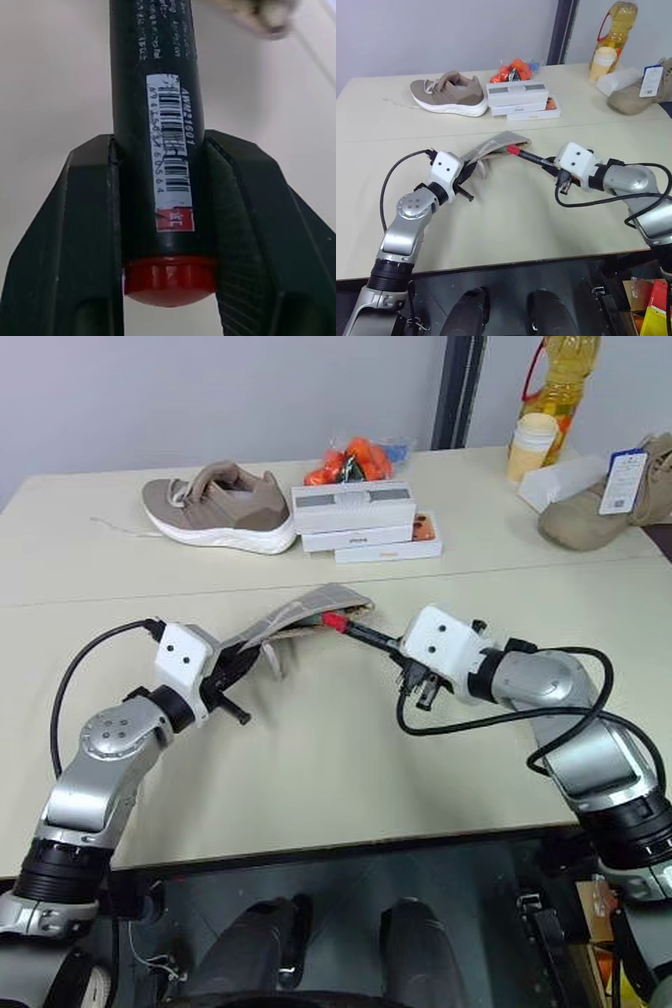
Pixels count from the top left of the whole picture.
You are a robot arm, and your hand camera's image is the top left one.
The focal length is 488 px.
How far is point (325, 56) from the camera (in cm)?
30.1
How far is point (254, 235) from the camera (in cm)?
6.4
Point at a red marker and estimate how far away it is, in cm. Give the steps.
Position in the image: (152, 60)
Opposite edges: (110, 69), (195, 64)
Span in pixels = sqrt((195 - 110)^2 + (69 - 64)^2) = 85 px
Real span ≈ 1.7 cm
Depth = focal length * real span / span in pixels = 488 * 1.7 / 85 = 9.8 cm
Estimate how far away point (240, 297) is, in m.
0.067
